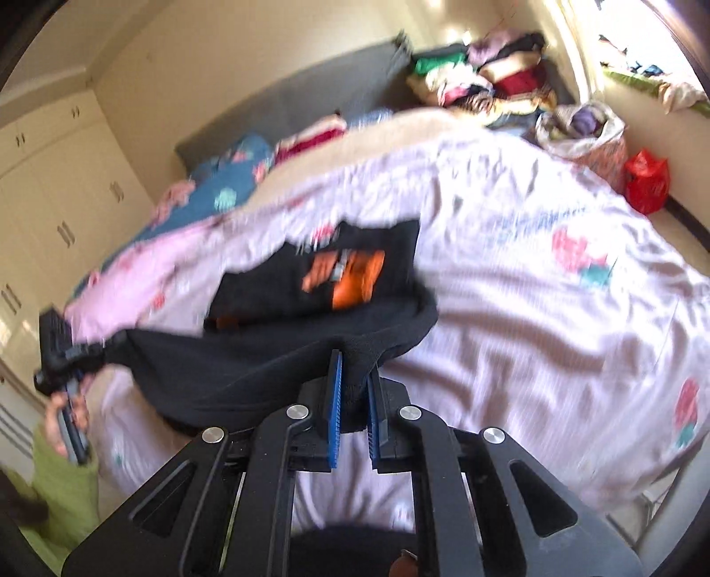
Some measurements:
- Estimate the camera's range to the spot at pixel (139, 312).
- 0.710 m
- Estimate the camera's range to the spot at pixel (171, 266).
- 0.869 m
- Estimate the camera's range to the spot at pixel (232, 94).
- 1.718 m
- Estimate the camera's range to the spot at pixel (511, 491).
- 0.042 m
